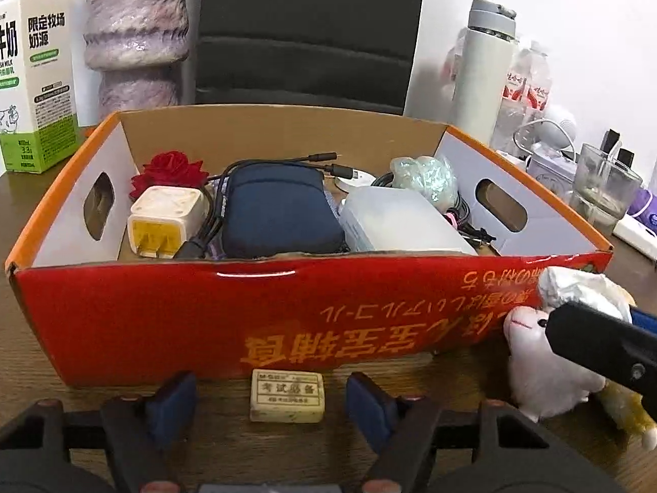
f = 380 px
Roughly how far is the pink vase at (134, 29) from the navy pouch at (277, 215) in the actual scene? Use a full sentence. Measured in 3D, the distance from the pink vase at (134, 29) to the navy pouch at (277, 215) is 303 mm.
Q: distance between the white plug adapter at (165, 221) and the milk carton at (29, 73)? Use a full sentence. The white plug adapter at (165, 221) and the milk carton at (29, 73) are 250 mm apart.
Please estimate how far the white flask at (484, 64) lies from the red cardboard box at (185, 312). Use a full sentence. Going straight from the white flask at (484, 64) to the red cardboard box at (185, 312) covers 448 mm.
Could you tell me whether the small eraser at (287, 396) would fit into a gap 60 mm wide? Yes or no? Yes
